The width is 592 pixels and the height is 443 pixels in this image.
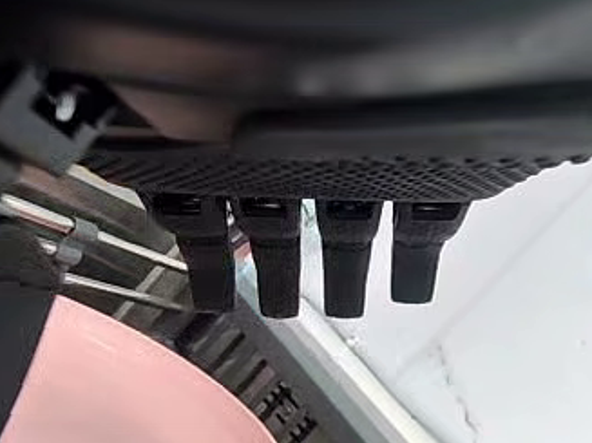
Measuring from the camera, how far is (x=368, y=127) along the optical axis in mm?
64

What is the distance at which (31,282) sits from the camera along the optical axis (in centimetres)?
7.1

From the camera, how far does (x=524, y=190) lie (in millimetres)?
496

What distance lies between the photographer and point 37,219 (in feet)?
1.082

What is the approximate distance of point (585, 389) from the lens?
0.428m

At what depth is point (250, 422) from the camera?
309 millimetres

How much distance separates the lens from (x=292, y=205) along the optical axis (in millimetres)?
127

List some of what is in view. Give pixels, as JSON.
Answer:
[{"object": "pink plate", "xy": [129, 429]}]

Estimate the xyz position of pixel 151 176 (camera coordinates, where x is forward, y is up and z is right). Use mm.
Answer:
(85, 7, -22)

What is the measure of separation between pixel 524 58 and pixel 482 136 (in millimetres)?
11

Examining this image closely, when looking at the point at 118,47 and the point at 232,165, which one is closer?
the point at 118,47

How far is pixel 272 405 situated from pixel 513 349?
0.225m

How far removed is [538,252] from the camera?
1.558 feet

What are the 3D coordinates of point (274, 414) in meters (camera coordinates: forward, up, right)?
(0.381, -0.138, -0.015)

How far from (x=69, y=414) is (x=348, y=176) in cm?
22.3

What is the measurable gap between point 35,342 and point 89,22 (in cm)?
4.4

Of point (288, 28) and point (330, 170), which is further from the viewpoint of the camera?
point (330, 170)
